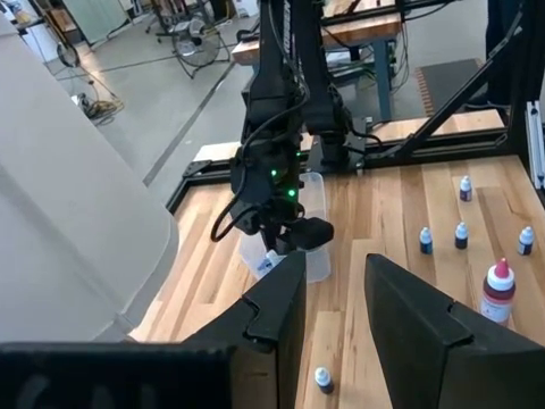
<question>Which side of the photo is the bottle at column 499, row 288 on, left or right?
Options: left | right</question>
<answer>right</answer>
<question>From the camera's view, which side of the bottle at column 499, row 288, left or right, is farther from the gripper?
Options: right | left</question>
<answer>right</answer>
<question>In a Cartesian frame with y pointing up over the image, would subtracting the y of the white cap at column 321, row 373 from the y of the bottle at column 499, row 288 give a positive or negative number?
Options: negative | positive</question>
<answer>positive</answer>
